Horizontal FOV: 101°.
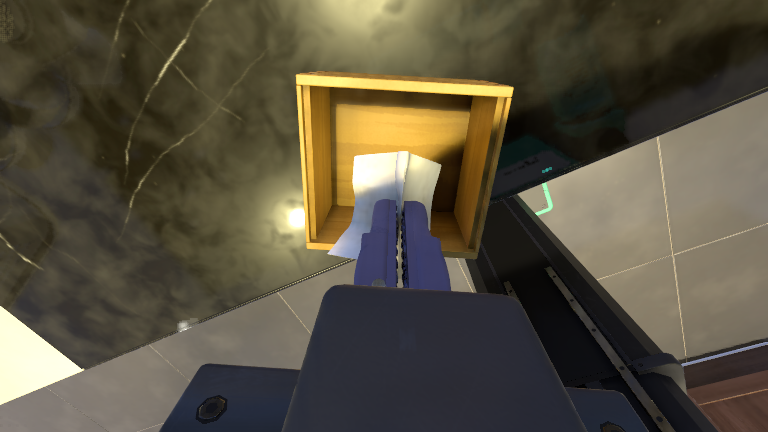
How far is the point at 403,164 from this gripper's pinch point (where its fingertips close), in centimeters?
2.9

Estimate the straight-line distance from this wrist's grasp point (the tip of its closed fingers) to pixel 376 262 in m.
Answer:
0.061

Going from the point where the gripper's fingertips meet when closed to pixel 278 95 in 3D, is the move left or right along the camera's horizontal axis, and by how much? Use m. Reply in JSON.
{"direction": "left", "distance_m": 0.096}

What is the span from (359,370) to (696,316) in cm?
204.5

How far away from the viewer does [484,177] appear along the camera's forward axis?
0.218 meters

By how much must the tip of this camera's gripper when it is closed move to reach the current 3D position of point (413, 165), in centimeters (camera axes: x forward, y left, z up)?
(0.3, -0.8, 2.7)

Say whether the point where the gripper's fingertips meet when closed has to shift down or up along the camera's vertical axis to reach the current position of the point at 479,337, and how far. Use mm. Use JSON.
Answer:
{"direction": "down", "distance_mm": 17}

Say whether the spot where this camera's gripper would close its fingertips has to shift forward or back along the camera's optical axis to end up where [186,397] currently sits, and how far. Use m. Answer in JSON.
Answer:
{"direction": "back", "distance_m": 0.114}

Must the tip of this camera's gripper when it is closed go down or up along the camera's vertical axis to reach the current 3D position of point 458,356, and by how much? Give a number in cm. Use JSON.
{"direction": "down", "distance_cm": 1.8}

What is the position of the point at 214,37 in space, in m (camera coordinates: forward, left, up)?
(0.248, 0.132, 0.139)

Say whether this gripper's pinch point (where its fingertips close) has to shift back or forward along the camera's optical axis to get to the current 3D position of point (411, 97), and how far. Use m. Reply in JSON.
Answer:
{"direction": "forward", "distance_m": 0.089}

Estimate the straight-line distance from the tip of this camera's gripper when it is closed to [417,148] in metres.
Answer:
0.124

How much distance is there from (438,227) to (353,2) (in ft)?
0.608

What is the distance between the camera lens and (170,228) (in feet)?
1.064

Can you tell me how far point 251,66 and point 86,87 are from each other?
144mm

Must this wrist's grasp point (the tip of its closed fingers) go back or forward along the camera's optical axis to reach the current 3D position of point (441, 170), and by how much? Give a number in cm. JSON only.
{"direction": "forward", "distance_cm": 11.5}

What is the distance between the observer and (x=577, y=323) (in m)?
0.456

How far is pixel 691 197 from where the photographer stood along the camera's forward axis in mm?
1194

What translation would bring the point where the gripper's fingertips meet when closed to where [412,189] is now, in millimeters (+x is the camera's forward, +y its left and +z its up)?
(11, -8, 14)

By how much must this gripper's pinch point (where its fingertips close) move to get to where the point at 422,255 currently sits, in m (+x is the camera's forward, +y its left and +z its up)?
(-0.052, -0.006, -0.015)
